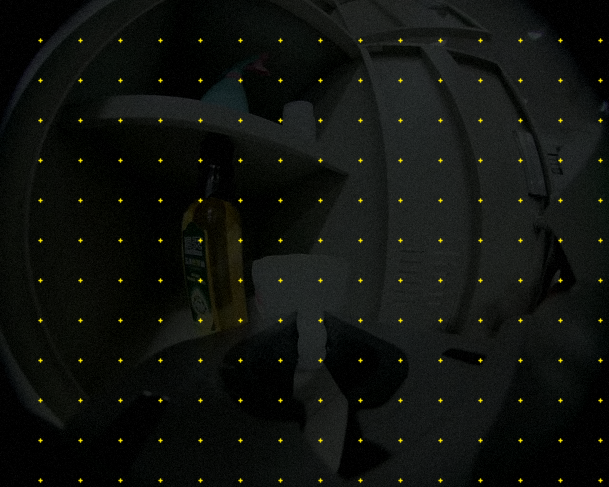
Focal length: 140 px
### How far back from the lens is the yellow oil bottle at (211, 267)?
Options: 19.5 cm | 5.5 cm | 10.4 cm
10.4 cm

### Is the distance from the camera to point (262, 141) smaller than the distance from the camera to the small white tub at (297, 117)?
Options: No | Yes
Yes

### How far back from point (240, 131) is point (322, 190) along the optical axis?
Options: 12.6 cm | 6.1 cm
12.6 cm

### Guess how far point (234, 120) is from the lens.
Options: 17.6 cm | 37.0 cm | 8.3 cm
8.3 cm

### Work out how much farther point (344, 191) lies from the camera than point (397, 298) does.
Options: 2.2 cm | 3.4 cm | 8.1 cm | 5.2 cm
5.2 cm

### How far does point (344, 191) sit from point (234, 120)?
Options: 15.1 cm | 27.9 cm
15.1 cm

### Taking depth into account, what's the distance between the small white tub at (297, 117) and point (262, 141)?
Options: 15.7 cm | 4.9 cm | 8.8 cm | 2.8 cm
8.8 cm

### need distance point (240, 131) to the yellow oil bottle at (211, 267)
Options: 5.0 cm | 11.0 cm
11.0 cm

